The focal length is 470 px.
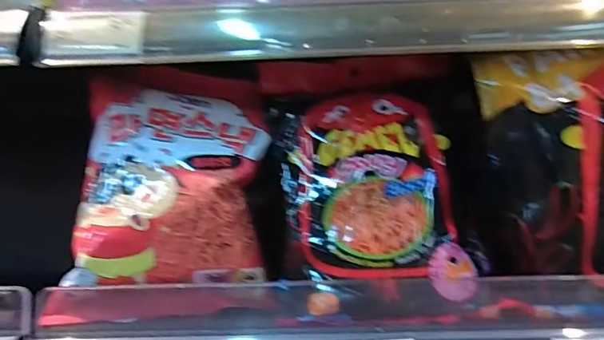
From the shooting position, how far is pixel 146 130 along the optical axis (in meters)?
0.35

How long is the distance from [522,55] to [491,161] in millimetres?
77

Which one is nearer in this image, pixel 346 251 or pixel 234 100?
pixel 346 251

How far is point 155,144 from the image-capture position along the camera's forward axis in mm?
342

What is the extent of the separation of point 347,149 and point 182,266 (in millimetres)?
145

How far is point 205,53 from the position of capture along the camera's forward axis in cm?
32.3

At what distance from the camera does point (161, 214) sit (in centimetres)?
32.5

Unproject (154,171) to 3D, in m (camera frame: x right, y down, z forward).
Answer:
(-0.105, 0.001, 0.334)

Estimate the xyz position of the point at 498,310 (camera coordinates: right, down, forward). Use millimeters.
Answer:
(126, 91, 302)

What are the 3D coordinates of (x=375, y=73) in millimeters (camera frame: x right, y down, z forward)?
(56, -74, 358)

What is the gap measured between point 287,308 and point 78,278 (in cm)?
14.8

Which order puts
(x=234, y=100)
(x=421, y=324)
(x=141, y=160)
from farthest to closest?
(x=234, y=100) → (x=141, y=160) → (x=421, y=324)

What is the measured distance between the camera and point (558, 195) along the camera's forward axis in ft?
1.00

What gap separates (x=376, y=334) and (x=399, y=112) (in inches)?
6.29

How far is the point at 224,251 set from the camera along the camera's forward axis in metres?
0.33

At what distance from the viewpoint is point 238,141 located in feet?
1.16

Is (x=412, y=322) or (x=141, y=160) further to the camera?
(x=141, y=160)

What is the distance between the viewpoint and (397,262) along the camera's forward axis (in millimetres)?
315

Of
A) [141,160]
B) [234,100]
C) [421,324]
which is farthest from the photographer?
[234,100]

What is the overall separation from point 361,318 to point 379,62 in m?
0.19

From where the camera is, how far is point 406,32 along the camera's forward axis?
311mm
